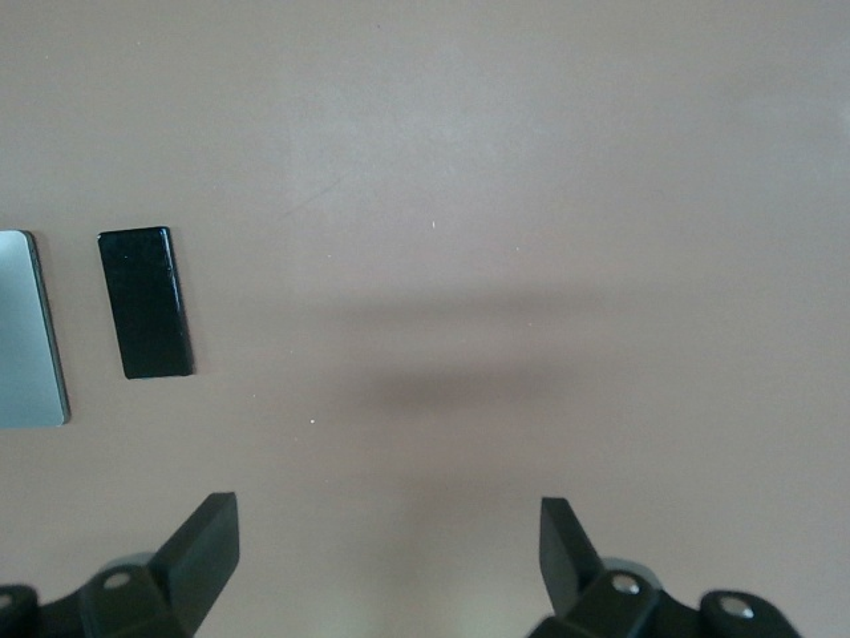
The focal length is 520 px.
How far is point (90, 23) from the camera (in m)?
0.487
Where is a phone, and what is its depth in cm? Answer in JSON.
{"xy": [148, 302], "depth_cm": 53.4}
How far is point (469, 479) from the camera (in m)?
0.580
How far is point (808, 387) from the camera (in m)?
0.557
